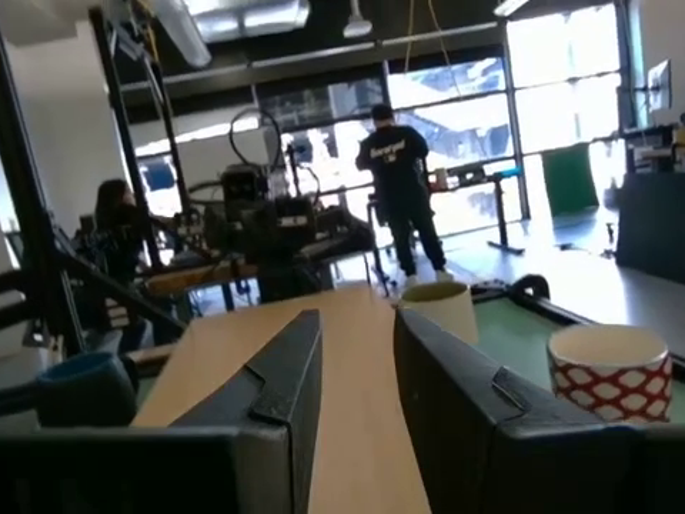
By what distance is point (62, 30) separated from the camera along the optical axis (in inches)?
127.88

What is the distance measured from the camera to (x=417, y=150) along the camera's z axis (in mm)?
2955

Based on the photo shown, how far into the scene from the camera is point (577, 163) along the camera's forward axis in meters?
3.568

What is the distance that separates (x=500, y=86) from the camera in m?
3.926

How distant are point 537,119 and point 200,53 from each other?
2.740 meters

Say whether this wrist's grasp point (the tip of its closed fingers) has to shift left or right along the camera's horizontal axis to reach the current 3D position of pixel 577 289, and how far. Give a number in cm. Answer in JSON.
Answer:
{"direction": "right", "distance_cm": 128.6}

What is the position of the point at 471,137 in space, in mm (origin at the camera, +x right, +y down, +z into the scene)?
(1078, -998, 3915)

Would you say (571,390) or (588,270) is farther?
(588,270)

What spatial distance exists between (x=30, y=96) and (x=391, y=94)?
8.914 ft

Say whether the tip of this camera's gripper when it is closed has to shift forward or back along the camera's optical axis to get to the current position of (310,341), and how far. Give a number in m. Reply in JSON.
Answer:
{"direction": "back", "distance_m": 0.023}

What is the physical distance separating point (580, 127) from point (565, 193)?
30.50 inches

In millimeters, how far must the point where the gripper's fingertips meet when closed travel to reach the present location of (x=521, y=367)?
491

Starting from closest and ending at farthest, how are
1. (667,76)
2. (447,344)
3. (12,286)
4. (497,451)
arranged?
(497,451) → (447,344) → (12,286) → (667,76)

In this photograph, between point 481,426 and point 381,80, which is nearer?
point 481,426

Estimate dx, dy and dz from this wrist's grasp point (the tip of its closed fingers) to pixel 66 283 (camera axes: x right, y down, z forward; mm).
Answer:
(-428, 22, 577)

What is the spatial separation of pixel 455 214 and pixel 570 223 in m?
0.872

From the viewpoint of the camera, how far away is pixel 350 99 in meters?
3.708

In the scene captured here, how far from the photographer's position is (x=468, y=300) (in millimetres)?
593

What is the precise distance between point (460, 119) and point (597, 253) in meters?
1.541

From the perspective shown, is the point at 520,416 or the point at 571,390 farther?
the point at 571,390

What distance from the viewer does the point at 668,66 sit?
329.5cm

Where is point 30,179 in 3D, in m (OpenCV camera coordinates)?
(-0.450, -0.112, 0.647)

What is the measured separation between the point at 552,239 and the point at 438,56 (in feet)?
5.665

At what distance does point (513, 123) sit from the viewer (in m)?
3.948

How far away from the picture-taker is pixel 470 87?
12.747 ft

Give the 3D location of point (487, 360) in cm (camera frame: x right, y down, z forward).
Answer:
(2.5, 1.8, 8.0)

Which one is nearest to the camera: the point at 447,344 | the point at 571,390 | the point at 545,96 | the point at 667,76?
the point at 447,344
